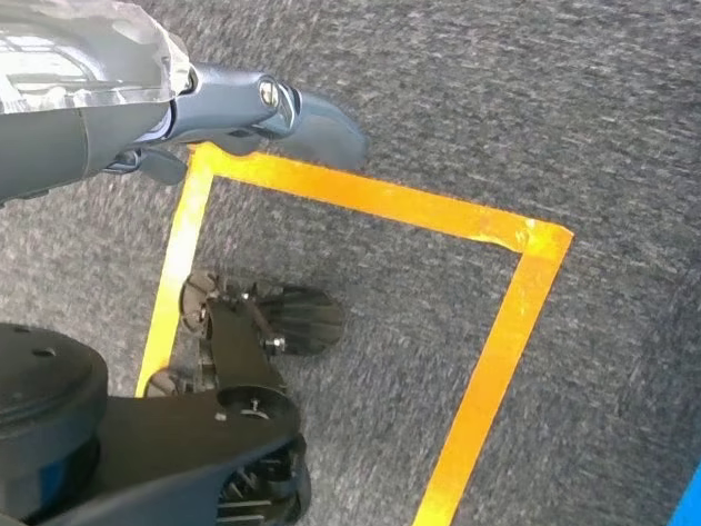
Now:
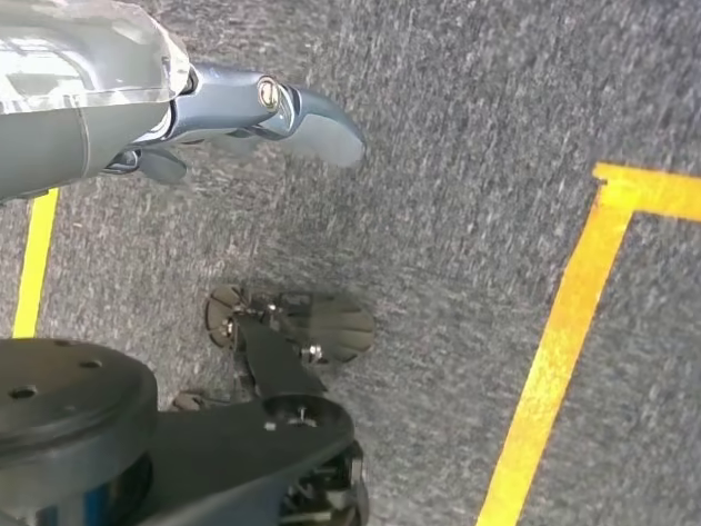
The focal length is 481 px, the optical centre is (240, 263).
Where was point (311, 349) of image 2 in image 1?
[275, 341]
